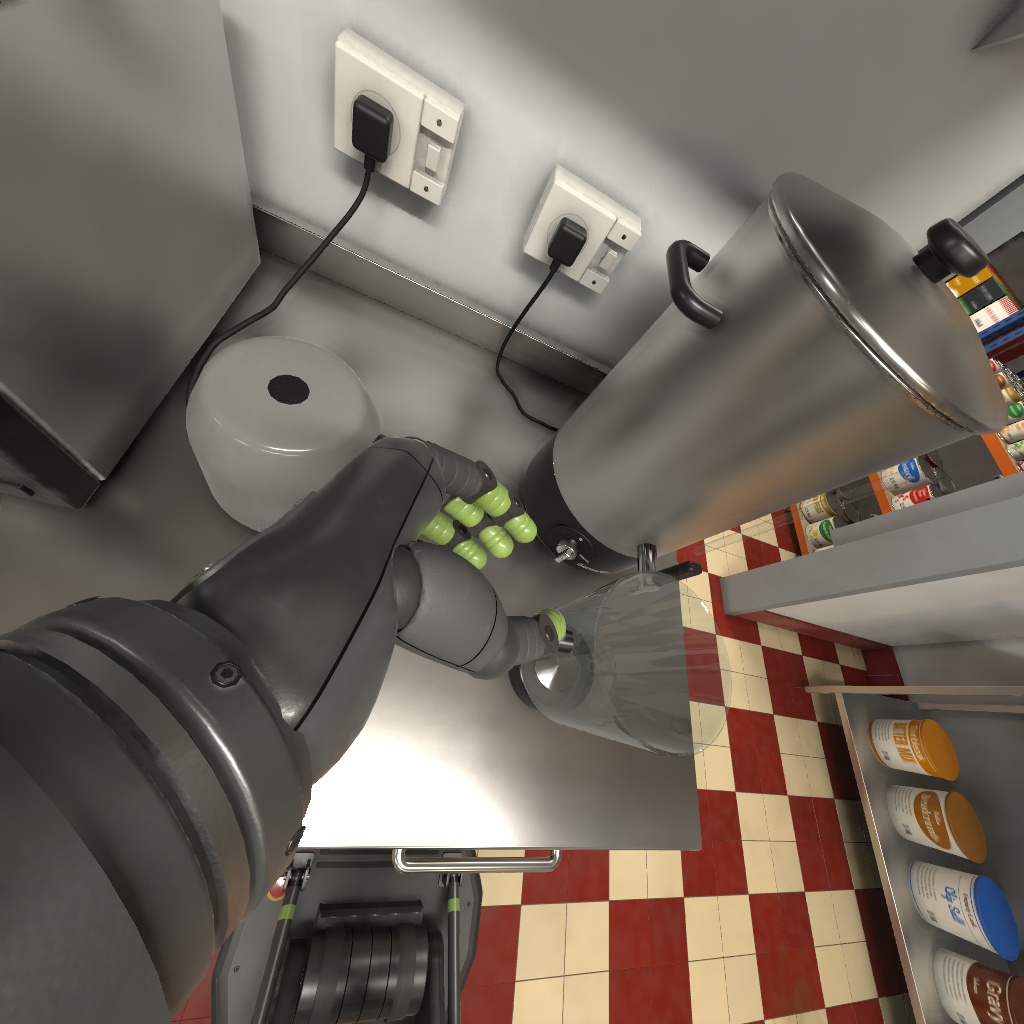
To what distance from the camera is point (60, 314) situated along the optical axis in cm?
26.6

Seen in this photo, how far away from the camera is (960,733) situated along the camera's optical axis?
5.969 ft

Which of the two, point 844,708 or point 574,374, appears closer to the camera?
point 574,374

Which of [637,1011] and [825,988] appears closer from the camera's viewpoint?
[637,1011]

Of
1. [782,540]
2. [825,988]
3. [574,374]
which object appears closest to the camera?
[574,374]

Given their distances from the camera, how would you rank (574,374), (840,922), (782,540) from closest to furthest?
(574,374) < (840,922) < (782,540)

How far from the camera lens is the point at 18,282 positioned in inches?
9.21

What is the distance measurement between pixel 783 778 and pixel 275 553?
2326 millimetres

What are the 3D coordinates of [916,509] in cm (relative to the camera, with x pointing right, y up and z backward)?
(149.2, 0.9, -140.3)

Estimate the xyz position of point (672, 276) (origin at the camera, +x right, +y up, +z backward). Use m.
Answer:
(0.115, 0.168, -0.272)

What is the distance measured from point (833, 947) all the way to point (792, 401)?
93.11 inches

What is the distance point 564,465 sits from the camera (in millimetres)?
456

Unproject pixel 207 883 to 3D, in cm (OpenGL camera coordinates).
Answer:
(-3.9, -4.8, -4.9)

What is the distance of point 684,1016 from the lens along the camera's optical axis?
1173 millimetres

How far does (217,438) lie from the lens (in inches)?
11.60

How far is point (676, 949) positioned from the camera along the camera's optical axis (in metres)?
1.235

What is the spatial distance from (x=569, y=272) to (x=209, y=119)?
0.387 metres

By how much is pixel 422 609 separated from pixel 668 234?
58.7 centimetres

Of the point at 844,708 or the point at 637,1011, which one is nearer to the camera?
the point at 637,1011

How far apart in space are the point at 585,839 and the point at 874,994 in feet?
7.322

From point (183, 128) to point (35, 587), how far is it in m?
0.407

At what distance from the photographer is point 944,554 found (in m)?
1.238

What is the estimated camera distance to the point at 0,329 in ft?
0.762
